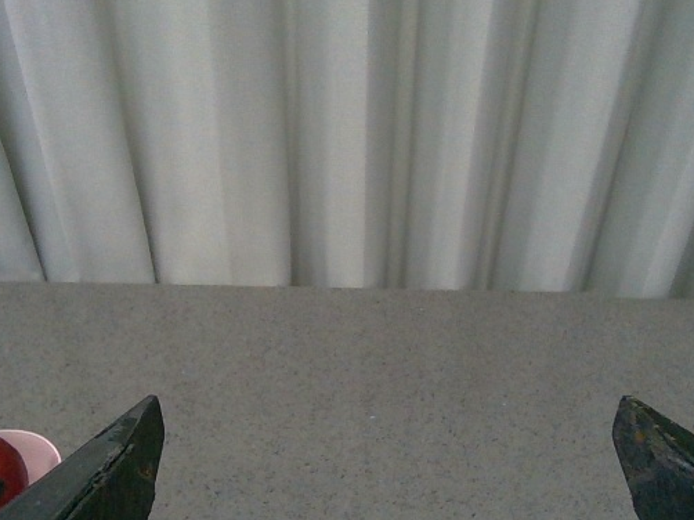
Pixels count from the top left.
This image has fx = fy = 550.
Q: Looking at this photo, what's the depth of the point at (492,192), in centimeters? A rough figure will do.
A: Around 69 cm.
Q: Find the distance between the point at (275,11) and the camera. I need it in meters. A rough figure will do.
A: Around 0.56 m.
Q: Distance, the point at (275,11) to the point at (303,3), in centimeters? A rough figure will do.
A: Around 3 cm.
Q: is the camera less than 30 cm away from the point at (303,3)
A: No.
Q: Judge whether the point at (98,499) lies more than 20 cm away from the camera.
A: No.
